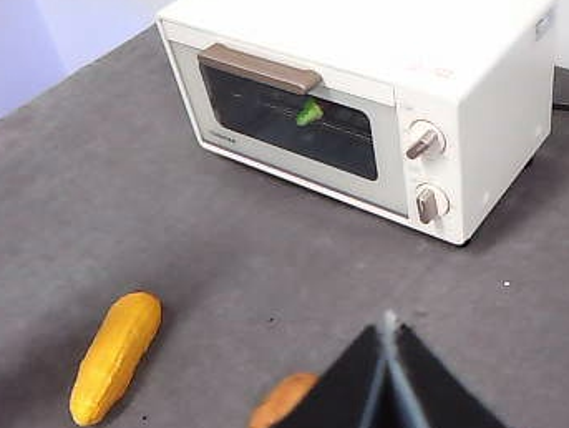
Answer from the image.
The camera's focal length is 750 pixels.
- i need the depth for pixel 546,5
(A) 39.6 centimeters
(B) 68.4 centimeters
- (B)
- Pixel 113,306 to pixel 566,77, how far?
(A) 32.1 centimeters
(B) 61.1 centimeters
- (B)
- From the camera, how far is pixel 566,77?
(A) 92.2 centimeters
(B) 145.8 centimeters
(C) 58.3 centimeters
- (A)
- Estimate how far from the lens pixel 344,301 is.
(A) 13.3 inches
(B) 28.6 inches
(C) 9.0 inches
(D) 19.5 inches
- (B)
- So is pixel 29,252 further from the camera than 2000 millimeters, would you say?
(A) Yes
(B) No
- (B)
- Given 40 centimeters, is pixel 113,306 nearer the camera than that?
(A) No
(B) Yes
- (A)
